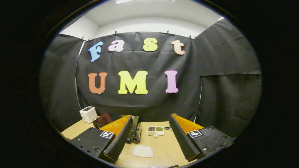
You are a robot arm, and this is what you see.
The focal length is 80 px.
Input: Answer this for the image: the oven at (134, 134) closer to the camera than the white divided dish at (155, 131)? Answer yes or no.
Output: Yes.
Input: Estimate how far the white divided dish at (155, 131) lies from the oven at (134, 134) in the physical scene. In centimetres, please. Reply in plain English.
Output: The actual distance between the oven at (134, 134) and the white divided dish at (155, 131) is close to 27.4 cm.
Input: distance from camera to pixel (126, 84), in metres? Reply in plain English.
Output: The depth of pixel (126, 84) is 0.838 m.
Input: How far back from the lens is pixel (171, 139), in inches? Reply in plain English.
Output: The camera sees pixel (171, 139) at a depth of 18.2 in.
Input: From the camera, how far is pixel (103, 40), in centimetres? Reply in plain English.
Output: Looking through the camera, pixel (103, 40) is about 78.8 cm away.
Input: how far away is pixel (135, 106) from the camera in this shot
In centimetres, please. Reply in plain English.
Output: The distance between the lens and pixel (135, 106) is 83.3 cm.
